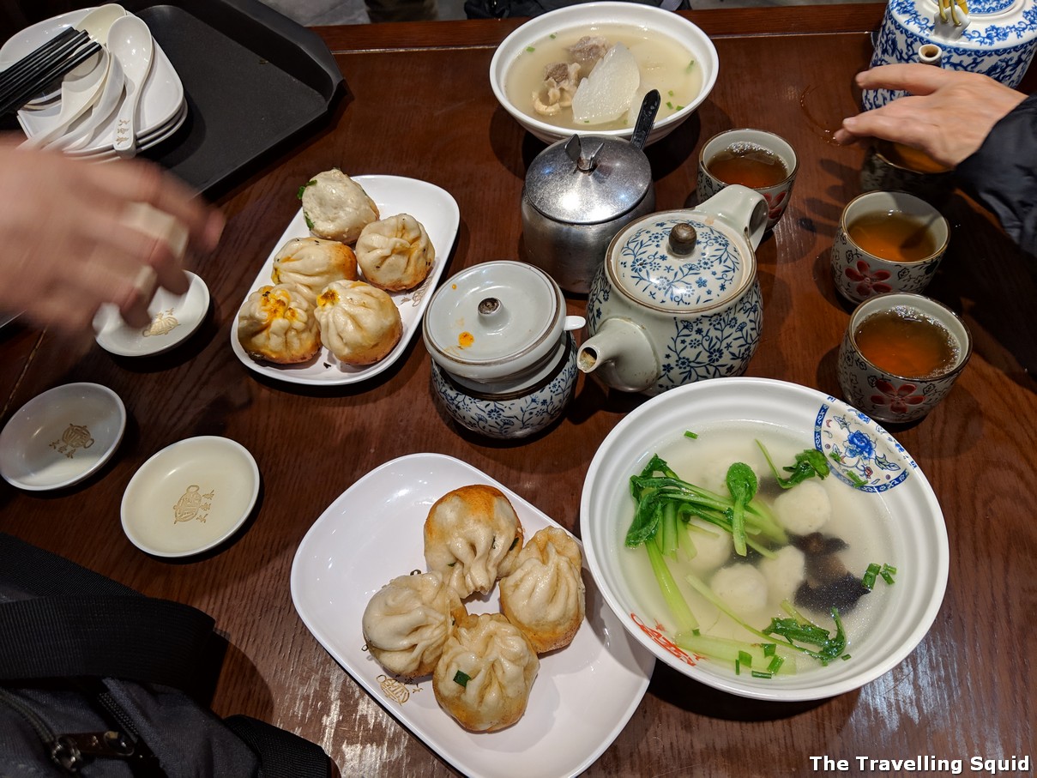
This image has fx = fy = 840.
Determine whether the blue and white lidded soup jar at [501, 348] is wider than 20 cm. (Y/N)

N

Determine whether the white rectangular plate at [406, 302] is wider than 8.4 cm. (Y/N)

Y

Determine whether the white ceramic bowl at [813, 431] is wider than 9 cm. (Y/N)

Y

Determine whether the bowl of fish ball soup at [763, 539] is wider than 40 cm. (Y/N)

N

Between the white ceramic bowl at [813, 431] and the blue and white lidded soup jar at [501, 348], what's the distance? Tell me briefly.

Roughly 18 cm in a straight line.

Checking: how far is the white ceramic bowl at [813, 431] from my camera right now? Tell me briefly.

About 46 cm from the camera.

